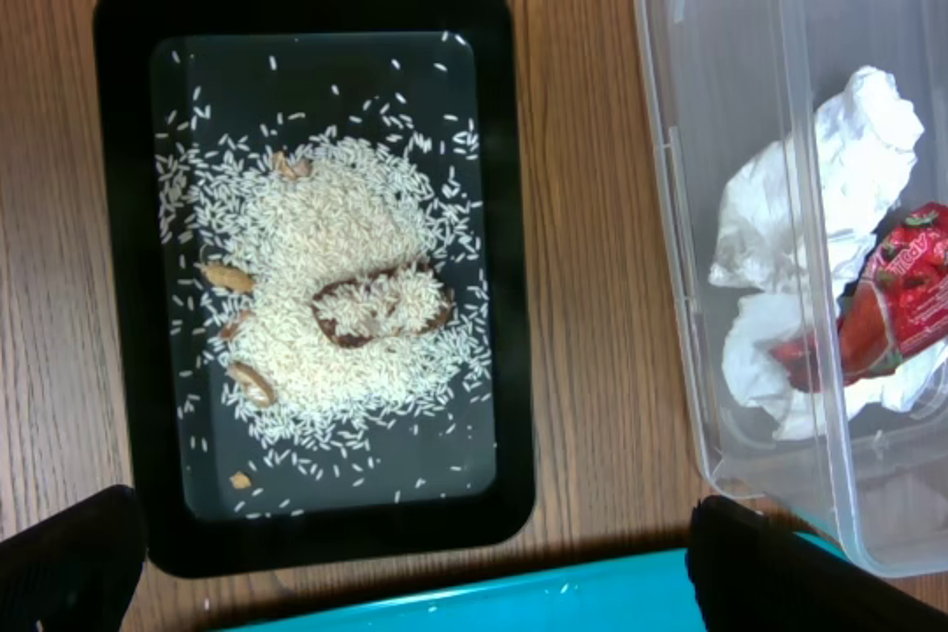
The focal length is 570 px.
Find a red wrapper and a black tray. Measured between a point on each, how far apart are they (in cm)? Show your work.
Red wrapper: pixel (915, 304), depth: about 30.2 cm
Black tray: pixel (174, 46), depth: about 28.3 cm
Offset across the image: about 40.8 cm
Depth offset = 30.2 - 28.3 = 1.9 cm
Total distance = sqrt(offset across the image^2 + depth offset^2) = sqrt(40.8^2 + 1.9^2) = 40.8 cm
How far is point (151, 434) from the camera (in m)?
0.288
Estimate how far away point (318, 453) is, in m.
0.301
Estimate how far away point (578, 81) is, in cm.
31.2
